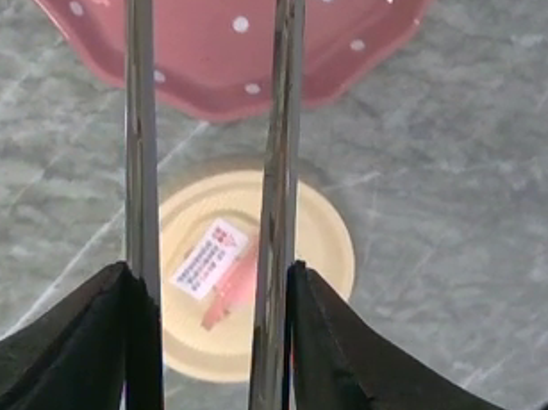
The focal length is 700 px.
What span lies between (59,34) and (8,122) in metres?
0.046

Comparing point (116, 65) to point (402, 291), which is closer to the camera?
point (116, 65)

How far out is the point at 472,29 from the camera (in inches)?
13.69

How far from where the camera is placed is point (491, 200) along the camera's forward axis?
1.267ft

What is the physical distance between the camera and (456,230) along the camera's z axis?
1.272 feet

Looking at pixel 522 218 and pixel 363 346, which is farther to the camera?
pixel 522 218

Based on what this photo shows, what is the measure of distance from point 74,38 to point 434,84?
0.177 meters

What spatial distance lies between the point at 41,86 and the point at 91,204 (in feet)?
0.198

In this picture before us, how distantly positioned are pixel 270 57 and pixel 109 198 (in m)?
0.101

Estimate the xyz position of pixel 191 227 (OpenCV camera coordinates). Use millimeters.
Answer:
(-39, 10, 331)

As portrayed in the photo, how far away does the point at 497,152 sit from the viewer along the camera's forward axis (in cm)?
37.6

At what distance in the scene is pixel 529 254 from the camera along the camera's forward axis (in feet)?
1.328

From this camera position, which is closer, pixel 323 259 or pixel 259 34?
pixel 259 34

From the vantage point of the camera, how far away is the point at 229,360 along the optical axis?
1.195 feet

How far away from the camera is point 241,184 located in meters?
0.330

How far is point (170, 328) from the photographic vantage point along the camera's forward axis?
35.2 cm

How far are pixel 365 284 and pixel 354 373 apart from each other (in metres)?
0.299

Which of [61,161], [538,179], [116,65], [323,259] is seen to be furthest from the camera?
[538,179]

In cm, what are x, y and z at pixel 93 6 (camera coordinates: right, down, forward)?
(-7.6, -8.4, 29.1)

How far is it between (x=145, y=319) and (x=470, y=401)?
0.244 ft

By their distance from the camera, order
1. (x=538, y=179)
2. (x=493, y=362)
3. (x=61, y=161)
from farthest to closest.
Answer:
(x=493, y=362) > (x=538, y=179) > (x=61, y=161)

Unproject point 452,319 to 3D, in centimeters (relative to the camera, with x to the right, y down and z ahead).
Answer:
(10.1, 6.6, 40.8)

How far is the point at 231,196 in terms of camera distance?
33.3cm
